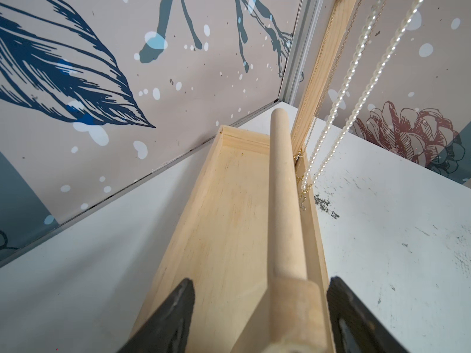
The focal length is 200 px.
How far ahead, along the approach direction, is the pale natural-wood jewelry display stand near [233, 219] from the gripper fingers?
13.9 cm
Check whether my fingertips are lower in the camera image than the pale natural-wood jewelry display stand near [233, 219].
yes
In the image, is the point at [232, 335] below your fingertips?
yes
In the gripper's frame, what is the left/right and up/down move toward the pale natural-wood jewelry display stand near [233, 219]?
left 3.5 cm, down 7.7 cm
